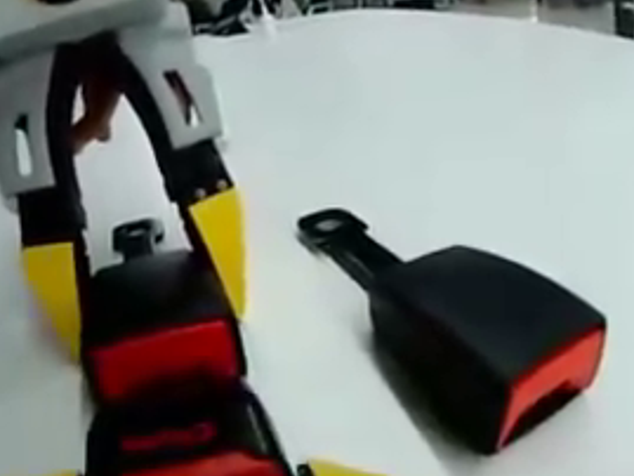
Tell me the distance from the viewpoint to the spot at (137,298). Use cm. 15.7 cm
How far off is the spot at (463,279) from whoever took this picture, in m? 0.157 m
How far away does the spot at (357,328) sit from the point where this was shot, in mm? 183 mm
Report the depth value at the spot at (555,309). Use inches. 5.3 in
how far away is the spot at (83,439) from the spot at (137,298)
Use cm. 5.2 cm
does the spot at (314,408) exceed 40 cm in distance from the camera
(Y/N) N
